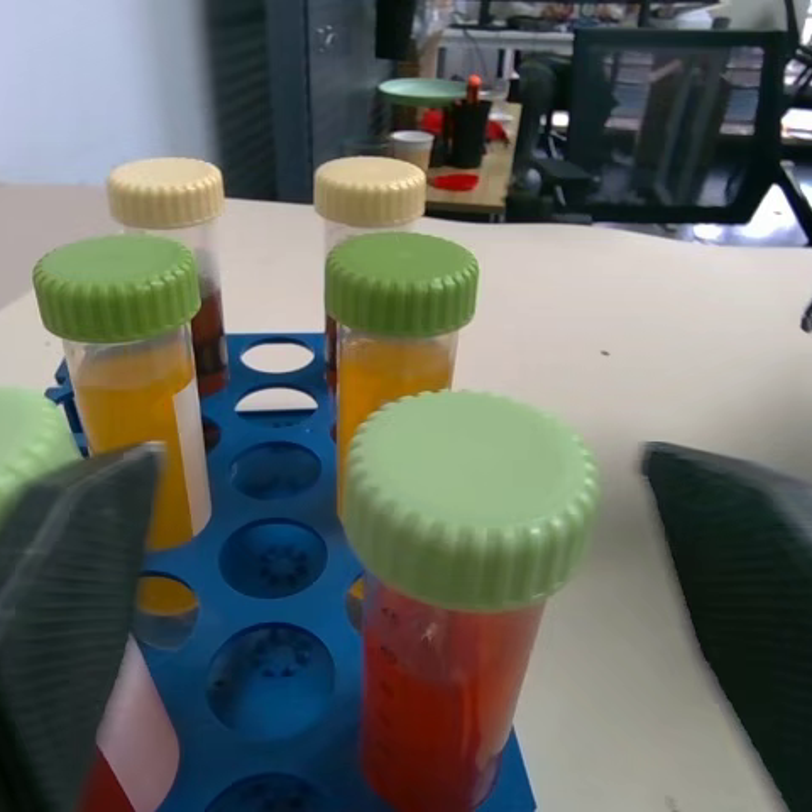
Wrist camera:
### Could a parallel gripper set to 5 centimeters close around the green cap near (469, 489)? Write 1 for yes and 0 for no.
1

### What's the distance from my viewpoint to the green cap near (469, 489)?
approximately 0.087 meters

